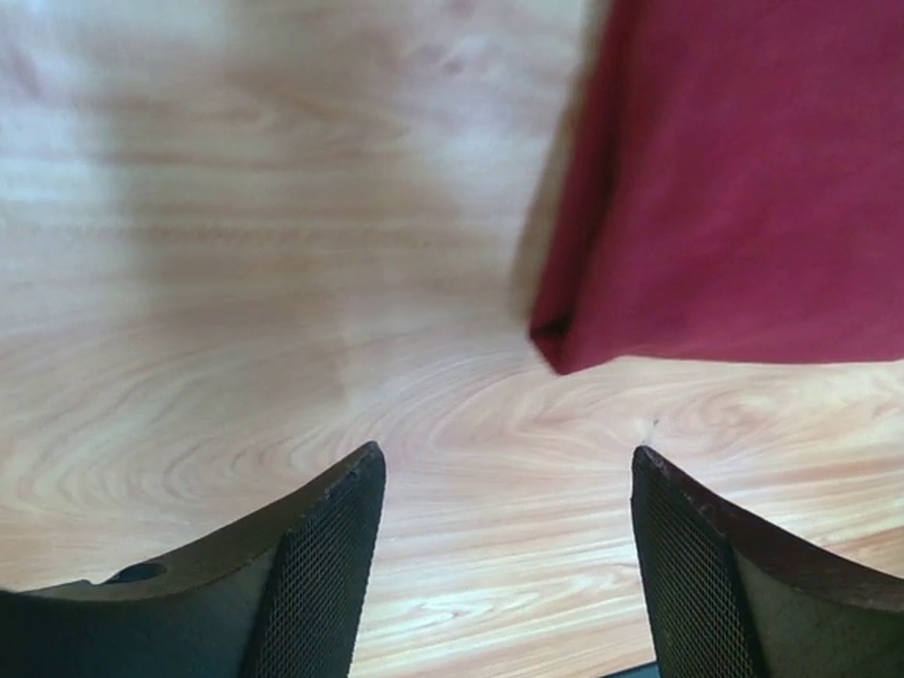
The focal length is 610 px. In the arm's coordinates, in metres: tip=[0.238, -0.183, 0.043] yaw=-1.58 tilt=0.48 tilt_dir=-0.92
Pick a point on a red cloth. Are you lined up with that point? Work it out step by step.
Red cloth: pixel (782, 196)
Spot straight below the gripper: (464, 394)
Gap right in the picture ≈ 0.082 m
Gap up in the picture ≈ 0.054 m
Picture right, in the arm's axes = (cos(yaw), sin(yaw)) = (cos(-1.58), sin(-1.58)) = (-0.009, -1.000)
Picture up, in the arm's axes = (-sin(yaw), cos(yaw)) = (1.000, -0.009)
Move = gap right × picture right + gap up × picture up = 0.082 × (-0.009, -1.000) + 0.054 × (1.000, -0.009) = (0.053, -0.082) m
Target = tip + move = (0.238, -0.183) + (0.053, -0.082) = (0.291, -0.265) m
Length of the move = √(0.053² + (-0.082)²) = 0.098 m
Lined up (within 0.02 m)? 0.098 ≥ 0.02, so no
